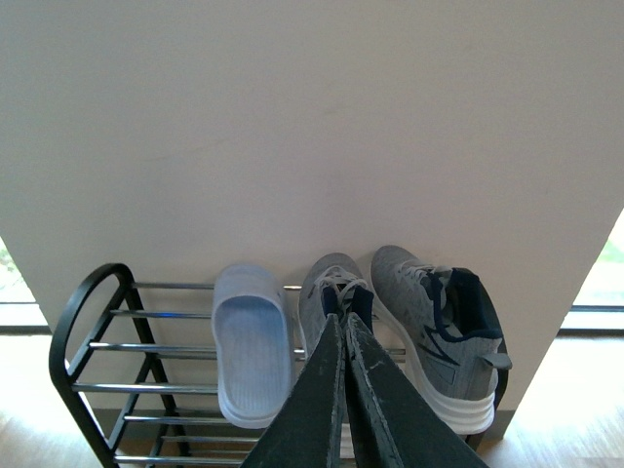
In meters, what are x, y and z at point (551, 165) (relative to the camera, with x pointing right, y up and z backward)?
(0.312, 0.096, -0.503)

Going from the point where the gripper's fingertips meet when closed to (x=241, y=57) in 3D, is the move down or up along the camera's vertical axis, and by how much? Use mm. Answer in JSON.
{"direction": "up", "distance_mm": 225}

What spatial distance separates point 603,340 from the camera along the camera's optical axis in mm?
1273

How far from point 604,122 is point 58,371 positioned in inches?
27.48

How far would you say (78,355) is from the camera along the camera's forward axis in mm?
459

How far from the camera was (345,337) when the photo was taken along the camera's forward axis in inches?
3.46

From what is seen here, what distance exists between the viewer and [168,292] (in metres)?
0.604

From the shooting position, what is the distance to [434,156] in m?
0.493

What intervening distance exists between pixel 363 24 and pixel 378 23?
1.7 centimetres

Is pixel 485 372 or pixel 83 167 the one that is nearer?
pixel 485 372

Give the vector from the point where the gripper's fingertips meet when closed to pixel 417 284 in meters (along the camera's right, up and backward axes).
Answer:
(0.106, -0.027, -0.318)

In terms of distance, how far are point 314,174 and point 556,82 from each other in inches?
11.97

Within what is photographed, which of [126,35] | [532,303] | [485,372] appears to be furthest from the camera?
[532,303]

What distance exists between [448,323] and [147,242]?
0.419 meters

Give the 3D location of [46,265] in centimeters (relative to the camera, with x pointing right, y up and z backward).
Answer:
(-40.0, -4.1, -57.8)

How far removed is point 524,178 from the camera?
1.680 ft

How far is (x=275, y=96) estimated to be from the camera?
453mm

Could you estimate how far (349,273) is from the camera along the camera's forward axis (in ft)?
1.473

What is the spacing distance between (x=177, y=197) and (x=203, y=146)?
8.3 cm

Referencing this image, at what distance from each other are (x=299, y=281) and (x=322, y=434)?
0.536 m

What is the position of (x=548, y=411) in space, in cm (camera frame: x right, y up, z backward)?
(63.5, -46.7, -103.4)

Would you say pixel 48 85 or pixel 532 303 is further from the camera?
pixel 532 303

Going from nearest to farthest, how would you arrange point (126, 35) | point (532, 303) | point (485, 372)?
point (485, 372)
point (126, 35)
point (532, 303)

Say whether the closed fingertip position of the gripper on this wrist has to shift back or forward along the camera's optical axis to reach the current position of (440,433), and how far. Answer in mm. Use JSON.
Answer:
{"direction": "back", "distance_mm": 39}

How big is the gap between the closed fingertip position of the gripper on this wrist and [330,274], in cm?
33.4

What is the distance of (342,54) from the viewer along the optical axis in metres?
0.430

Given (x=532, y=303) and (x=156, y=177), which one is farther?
(x=532, y=303)
